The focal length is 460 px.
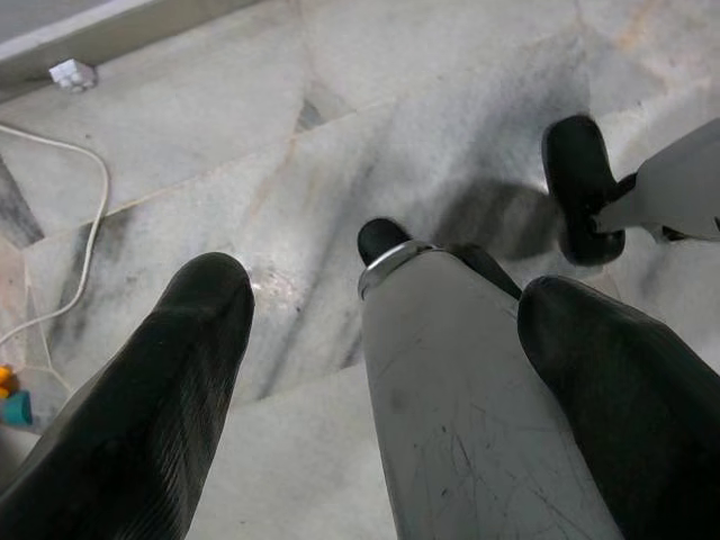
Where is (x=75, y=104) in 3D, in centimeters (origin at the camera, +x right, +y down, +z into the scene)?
(-35.6, -20.6, 56.9)

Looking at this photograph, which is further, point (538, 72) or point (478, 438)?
point (538, 72)

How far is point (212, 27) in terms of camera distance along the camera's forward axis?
55.9 centimetres

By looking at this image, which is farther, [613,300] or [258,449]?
[258,449]

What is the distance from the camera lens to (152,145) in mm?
580

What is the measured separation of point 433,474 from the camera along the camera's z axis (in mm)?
105

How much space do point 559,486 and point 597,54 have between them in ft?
2.04

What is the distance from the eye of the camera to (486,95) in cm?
57.2

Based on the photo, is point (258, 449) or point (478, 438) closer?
point (478, 438)

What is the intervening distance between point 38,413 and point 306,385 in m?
0.37

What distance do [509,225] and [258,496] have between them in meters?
0.51

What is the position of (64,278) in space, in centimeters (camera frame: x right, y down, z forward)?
(-39.4, 1.2, 60.6)

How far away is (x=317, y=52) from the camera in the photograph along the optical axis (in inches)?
22.33

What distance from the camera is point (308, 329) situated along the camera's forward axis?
0.62m

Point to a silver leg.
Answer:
(473, 394)

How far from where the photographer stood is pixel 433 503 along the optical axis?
0.328 feet

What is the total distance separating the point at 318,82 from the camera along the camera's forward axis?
57.2 cm

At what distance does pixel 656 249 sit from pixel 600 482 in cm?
62.4
